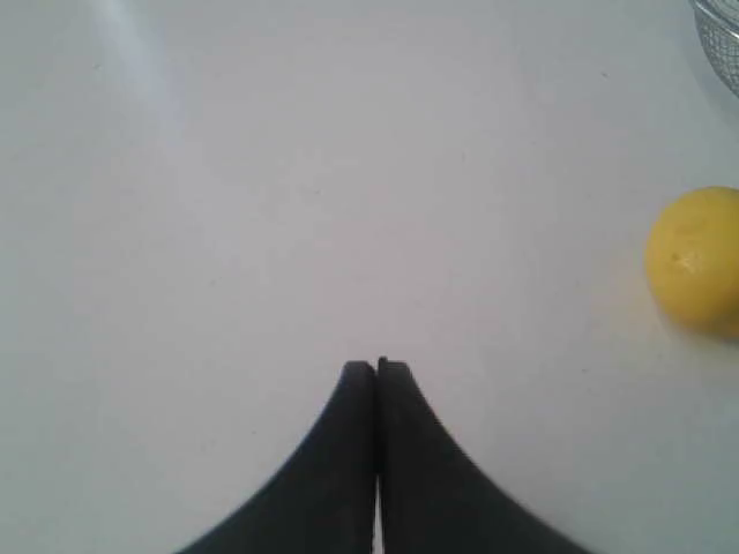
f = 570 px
Prompt: How far is the lemon at (695, 261) from me, looking through this camera? Roughly is fine.
Response: 21 cm

Prompt: how far away is the spot at (438, 392) from the camera in this shot
Roughly is fine.
Response: 23 cm

Prompt: Looking at this photo, is the spot at (134, 399) farther from the camera than the spot at (507, 97)?
Response: No

Prompt: please estimate depth for the spot at (32, 137)
Roughly is fine.
Response: 37 cm

Prompt: Looking at this photo, would you say the spot at (377, 349) is nearer to the camera than the spot at (371, 147)?
Response: Yes

